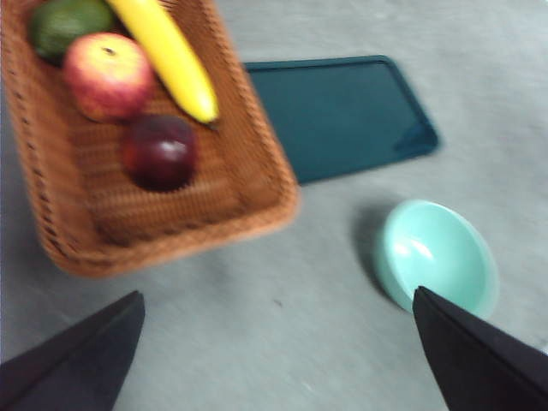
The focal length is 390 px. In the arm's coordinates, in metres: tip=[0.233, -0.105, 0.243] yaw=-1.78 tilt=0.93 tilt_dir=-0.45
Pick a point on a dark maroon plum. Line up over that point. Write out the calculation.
Dark maroon plum: at (160, 151)
Spot straight below the gripper: (195, 381)
Error right in the picture ≈ -0.054 m
Error up in the picture ≈ 0.156 m
Picture right, in the arm's axes = (cos(yaw), sin(yaw)) = (cos(-1.78), sin(-1.78)) = (-0.208, -0.978)
Picture up, in the arm's axes = (-sin(yaw), cos(yaw)) = (0.978, -0.208)
Move = error right × picture right + error up × picture up = -0.054 × (-0.208, -0.978) + 0.156 × (0.978, -0.208) = (0.164, 0.020) m
Goal = tip + move = (0.233, -0.105) + (0.164, 0.020) = (0.397, -0.085) m
Distance to move = √(0.164² + 0.020²) = 0.165 m
Lined up before moving (within 0.02 m)? 0.165 ≥ 0.02, so no
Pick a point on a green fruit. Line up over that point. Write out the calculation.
Green fruit: at (64, 21)
Spot straight below the gripper: (195, 381)
Error right in the picture ≈ -0.149 m
Error up in the picture ≈ 0.268 m
Picture right, in the arm's axes = (cos(yaw), sin(yaw)) = (cos(-1.78), sin(-1.78)) = (-0.208, -0.978)
Picture up, in the arm's axes = (-sin(yaw), cos(yaw)) = (0.978, -0.208)
Move = error right × picture right + error up × picture up = -0.149 × (-0.208, -0.978) + 0.268 × (0.978, -0.208) = (0.293, 0.090) m
Goal = tip + move = (0.233, -0.105) + (0.293, 0.090) = (0.526, -0.015) m
Distance to move = √(0.293² + 0.090²) = 0.307 m
Lined up before moving (within 0.02 m)? 0.307 ≥ 0.02, so no
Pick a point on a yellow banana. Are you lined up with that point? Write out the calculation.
Yellow banana: at (167, 53)
Spot straight below the gripper: (195, 381)
Error right in the picture ≈ -0.064 m
Error up in the picture ≈ 0.271 m
Picture right, in the arm's axes = (cos(yaw), sin(yaw)) = (cos(-1.78), sin(-1.78)) = (-0.208, -0.978)
Picture up, in the arm's axes = (-sin(yaw), cos(yaw)) = (0.978, -0.208)
Move = error right × picture right + error up × picture up = -0.064 × (-0.208, -0.978) + 0.271 × (0.978, -0.208) = (0.278, 0.006) m
Goal = tip + move = (0.233, -0.105) + (0.278, 0.006) = (0.511, -0.099) m
Distance to move = √(0.278² + 0.006²) = 0.278 m
Lined up (within 0.02 m)? 0.278 ≥ 0.02, so no
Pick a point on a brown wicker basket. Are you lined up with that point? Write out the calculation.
Brown wicker basket: at (257, 172)
Spot straight below the gripper: (195, 381)
Error right in the picture ≈ 0.033 m
Error up in the picture ≈ 0.174 m
Picture right, in the arm's axes = (cos(yaw), sin(yaw)) = (cos(-1.78), sin(-1.78)) = (-0.208, -0.978)
Picture up, in the arm's axes = (-sin(yaw), cos(yaw)) = (0.978, -0.208)
Move = error right × picture right + error up × picture up = 0.033 × (-0.208, -0.978) + 0.174 × (0.978, -0.208) = (0.163, -0.068) m
Goal = tip + move = (0.233, -0.105) + (0.163, -0.068) = (0.396, -0.173) m
Distance to move = √(0.163² + (-0.068)²) = 0.177 m
Lined up (within 0.02 m)? 0.177 ≥ 0.02, so no
